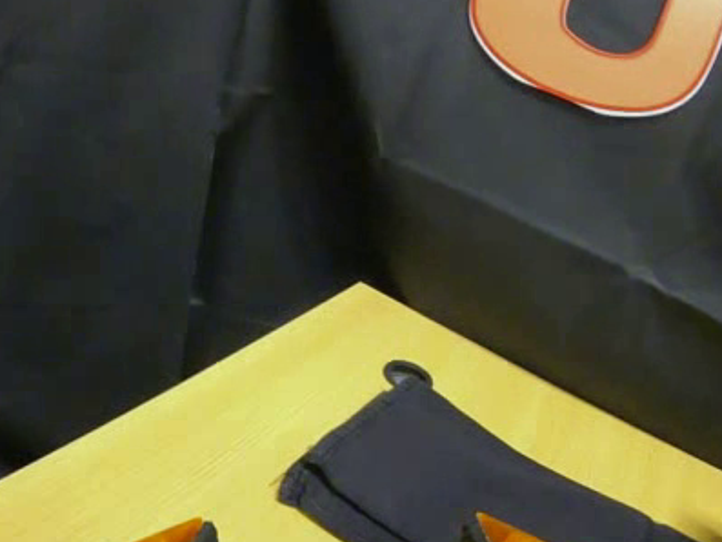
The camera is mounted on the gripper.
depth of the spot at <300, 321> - 61.2 centimetres
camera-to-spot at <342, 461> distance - 40.8 centimetres
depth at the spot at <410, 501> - 39.7 centimetres
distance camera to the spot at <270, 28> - 66.2 centimetres
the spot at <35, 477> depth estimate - 31.0 centimetres
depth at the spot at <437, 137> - 63.7 centimetres
